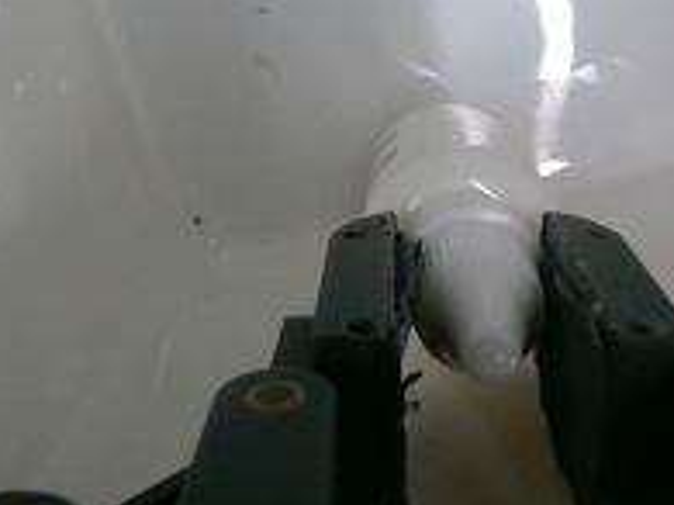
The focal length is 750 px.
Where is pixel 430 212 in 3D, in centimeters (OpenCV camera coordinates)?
(1.5, -0.6, 11.4)

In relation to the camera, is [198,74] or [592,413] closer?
[592,413]

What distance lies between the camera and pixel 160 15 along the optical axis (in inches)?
6.36

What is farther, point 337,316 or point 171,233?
point 171,233

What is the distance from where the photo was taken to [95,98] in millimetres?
167

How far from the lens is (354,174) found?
0.17m

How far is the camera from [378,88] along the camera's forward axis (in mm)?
166

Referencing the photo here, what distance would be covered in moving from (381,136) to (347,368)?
0.10 metres

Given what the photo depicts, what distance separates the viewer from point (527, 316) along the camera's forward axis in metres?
0.09

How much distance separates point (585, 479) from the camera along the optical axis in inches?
3.17

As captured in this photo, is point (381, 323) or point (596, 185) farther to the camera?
point (596, 185)

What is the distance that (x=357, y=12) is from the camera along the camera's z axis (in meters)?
0.16

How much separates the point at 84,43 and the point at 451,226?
98 millimetres

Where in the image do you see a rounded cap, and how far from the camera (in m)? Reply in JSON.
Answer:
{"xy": [461, 240], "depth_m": 0.103}

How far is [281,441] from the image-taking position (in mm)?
66

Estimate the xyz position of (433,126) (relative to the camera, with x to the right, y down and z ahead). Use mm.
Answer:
(21, -27, 158)

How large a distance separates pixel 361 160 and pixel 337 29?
0.097ft
